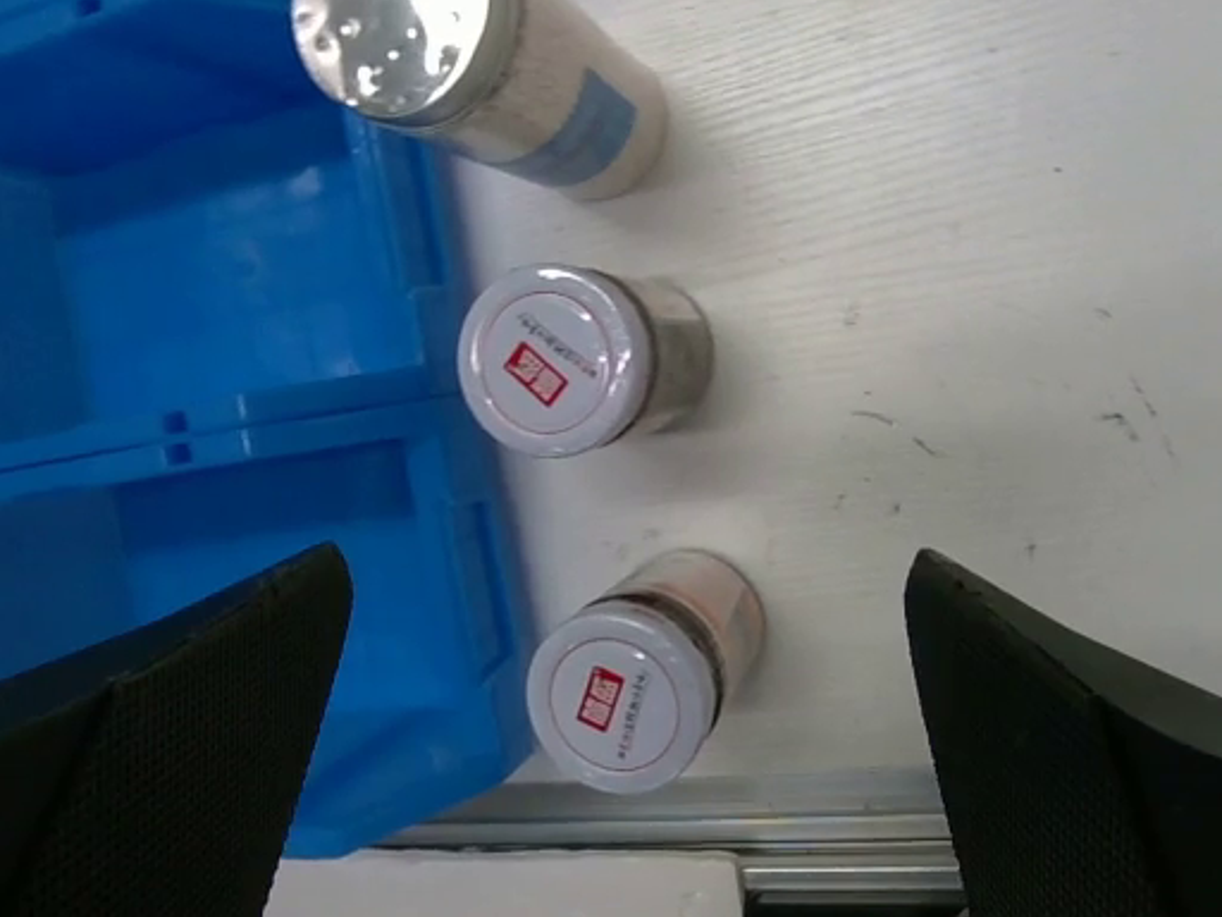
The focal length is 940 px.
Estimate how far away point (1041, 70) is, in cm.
32.5
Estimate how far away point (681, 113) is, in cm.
36.5
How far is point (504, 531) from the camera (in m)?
0.396
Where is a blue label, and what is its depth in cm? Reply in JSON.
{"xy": [585, 144], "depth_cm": 30.4}
